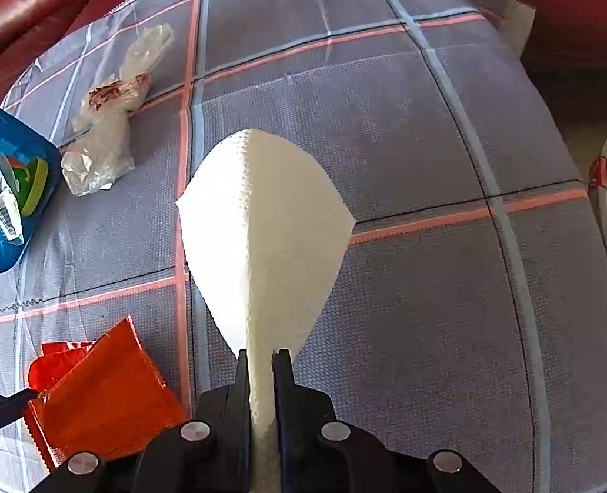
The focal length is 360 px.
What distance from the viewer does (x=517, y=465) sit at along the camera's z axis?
12.2 centimetres

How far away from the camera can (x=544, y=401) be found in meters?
0.129

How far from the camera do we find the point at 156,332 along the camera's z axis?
187mm

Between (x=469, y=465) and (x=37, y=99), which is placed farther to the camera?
(x=37, y=99)

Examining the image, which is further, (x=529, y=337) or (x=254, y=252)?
(x=529, y=337)

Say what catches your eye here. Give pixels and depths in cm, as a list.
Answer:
- plaid cloth (415, 128): 19.1 cm
- red-orange foil wrapper (97, 392): 15.0 cm
- white paper towel (264, 227): 11.7 cm

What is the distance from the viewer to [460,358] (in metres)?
0.147

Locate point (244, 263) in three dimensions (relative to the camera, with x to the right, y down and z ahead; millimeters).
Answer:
(-18, 5, 113)

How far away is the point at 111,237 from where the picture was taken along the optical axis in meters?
0.219

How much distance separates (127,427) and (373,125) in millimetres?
208

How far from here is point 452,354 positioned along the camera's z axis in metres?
0.149

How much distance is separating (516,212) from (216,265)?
0.147m

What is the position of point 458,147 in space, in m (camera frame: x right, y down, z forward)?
(0.086, -0.055, 0.181)

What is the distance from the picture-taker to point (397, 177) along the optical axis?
0.184 metres

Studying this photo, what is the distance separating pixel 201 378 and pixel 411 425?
107mm

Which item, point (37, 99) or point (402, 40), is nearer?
point (402, 40)

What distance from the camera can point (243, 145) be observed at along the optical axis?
0.132m

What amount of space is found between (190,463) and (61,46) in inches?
21.50
